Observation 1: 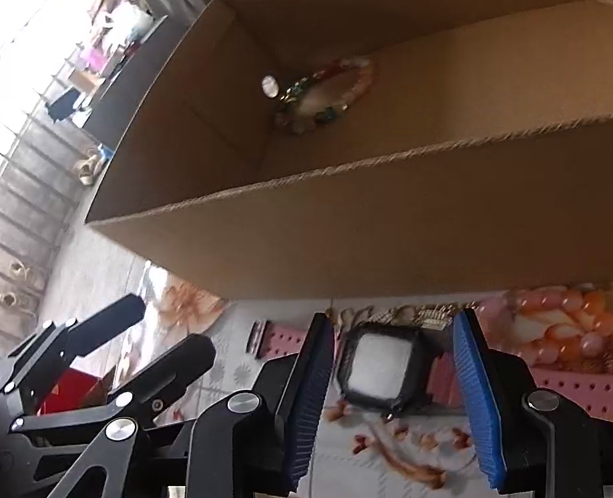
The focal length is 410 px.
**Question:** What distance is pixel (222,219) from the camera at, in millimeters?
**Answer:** It's roughly 150 millimetres from the lens.

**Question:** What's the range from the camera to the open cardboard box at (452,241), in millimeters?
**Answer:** Approximately 132 millimetres.

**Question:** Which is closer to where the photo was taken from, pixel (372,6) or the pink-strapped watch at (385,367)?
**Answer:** It's the pink-strapped watch at (385,367).

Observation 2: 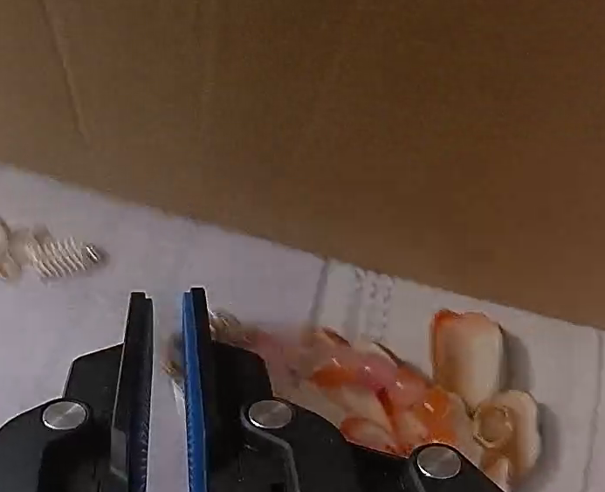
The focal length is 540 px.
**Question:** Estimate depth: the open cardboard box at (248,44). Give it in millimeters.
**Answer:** Roughly 74 millimetres from the viewpoint.

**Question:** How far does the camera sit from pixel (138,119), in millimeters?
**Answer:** Its depth is about 100 millimetres.

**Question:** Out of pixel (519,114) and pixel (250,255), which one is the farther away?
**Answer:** Pixel (250,255), it's more distant.

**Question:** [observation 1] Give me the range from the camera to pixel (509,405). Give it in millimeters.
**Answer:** I'd say 70 millimetres.

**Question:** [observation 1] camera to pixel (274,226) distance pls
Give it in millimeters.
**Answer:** Looks like 148 millimetres.

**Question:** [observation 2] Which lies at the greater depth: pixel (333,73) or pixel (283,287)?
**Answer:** Pixel (283,287) is the farther one.

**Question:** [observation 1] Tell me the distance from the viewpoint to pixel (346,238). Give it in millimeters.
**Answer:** 146 millimetres, roughly.

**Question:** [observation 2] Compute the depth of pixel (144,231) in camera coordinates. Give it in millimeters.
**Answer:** It's about 141 millimetres away.

